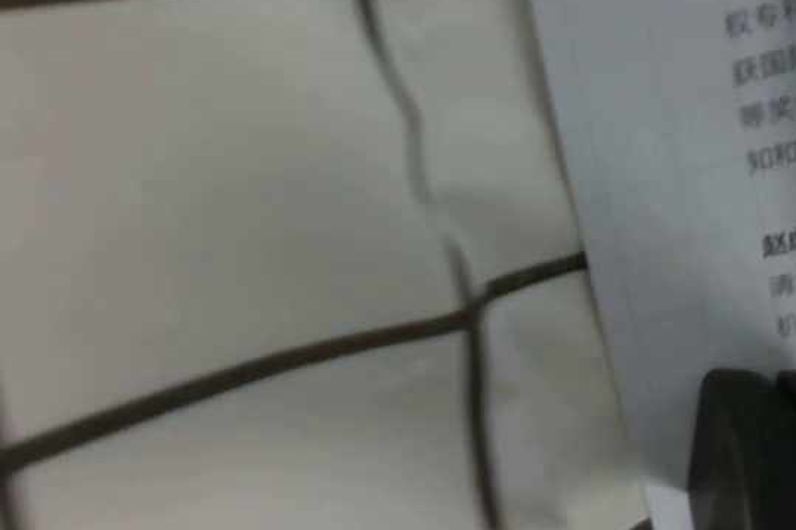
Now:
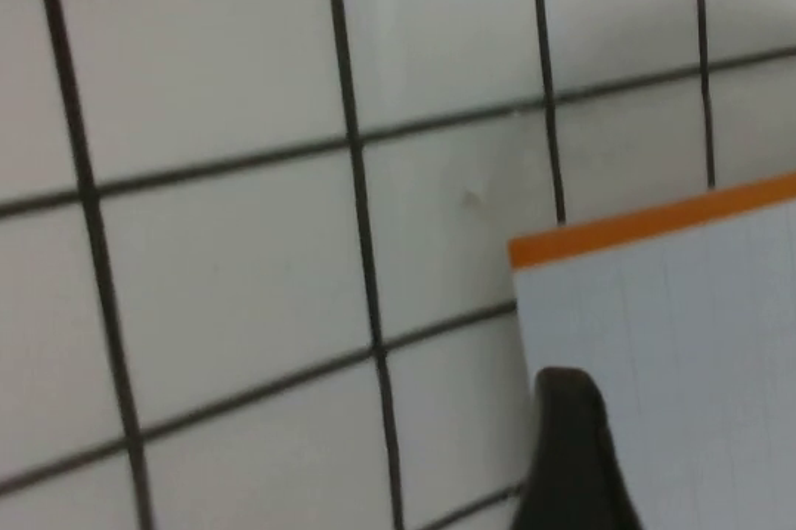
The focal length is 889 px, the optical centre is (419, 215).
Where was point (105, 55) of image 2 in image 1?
out of view
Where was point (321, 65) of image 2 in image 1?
out of view
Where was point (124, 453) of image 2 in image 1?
out of view
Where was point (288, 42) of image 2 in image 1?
out of view
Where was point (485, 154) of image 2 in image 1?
out of view
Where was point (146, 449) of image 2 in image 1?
out of view
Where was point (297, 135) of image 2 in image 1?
out of view
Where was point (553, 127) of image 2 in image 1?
out of view
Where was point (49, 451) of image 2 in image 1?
out of view
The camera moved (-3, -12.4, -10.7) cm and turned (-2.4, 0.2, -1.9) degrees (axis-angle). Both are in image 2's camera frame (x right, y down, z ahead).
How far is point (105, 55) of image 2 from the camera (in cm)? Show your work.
Match in image 1: out of view, so can't triangulate
Depth by eye: about 18.4 cm
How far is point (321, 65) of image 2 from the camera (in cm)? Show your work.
Match in image 1: out of view, so can't triangulate
Depth by eye: about 21.0 cm
